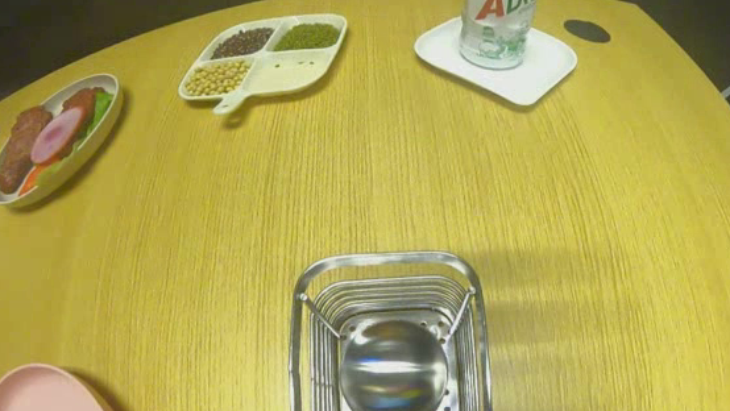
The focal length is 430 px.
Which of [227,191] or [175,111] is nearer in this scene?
[227,191]

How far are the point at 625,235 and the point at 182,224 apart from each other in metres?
0.327

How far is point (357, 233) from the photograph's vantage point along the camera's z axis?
0.283 metres

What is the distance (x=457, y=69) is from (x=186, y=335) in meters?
0.336

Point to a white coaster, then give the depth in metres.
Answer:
[547,74], 0.364 metres

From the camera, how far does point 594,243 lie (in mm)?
258

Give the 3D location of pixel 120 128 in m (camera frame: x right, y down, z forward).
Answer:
(-0.263, -0.116, 0.403)

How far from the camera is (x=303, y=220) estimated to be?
0.969ft

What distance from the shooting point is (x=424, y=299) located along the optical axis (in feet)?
0.794

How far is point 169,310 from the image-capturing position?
26.8 centimetres

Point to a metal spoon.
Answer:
(393, 374)

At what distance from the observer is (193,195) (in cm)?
32.7

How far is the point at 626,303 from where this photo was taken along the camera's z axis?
229 millimetres

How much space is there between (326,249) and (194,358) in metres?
0.121

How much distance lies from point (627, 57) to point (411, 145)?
0.308 m

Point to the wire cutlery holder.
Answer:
(308, 365)

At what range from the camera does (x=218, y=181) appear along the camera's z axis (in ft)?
1.086

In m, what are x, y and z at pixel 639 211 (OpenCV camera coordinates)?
(0.202, -0.008, 0.271)

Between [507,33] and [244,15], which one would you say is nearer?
[507,33]

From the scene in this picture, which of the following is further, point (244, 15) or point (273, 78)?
point (244, 15)
